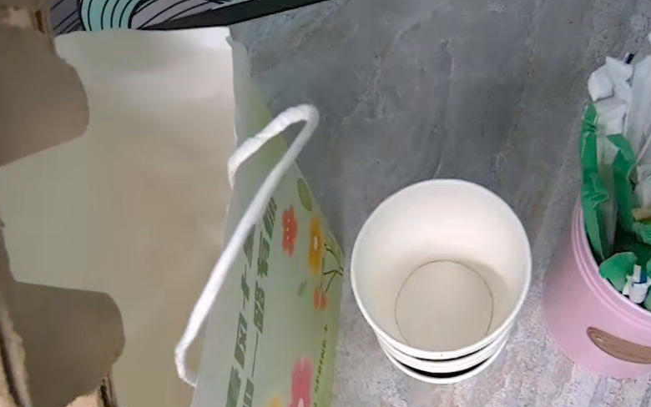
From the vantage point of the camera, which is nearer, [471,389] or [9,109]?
[9,109]

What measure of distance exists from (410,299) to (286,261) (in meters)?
0.10

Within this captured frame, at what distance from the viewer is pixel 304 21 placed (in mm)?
588

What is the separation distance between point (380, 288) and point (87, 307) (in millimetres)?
184

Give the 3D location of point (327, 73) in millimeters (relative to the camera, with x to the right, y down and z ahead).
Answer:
(2, -108, 557)

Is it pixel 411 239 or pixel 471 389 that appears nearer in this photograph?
pixel 411 239

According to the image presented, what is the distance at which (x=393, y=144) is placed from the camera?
51.0 cm

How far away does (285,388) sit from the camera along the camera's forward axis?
31.0 cm

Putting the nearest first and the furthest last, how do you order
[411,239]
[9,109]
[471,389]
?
1. [9,109]
2. [411,239]
3. [471,389]

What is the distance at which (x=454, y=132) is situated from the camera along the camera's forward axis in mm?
501

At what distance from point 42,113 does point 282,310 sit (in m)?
0.17

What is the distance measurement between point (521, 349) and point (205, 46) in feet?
0.98

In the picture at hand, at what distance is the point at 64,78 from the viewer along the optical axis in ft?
0.60

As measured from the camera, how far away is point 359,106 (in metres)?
0.54

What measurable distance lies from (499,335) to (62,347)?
0.626 ft

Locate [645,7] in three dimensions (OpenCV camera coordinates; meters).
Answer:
(0.264, -0.147, 0.503)

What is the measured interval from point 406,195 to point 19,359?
0.20m

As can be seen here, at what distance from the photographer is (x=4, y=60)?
0.16m

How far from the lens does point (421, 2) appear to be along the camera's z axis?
561 millimetres

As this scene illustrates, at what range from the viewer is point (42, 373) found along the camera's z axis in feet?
0.54

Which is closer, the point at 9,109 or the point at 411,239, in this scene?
the point at 9,109

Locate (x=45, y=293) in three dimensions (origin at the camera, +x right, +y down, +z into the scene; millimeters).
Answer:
(-89, 27, 177)

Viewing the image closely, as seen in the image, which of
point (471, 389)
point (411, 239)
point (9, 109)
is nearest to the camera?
point (9, 109)
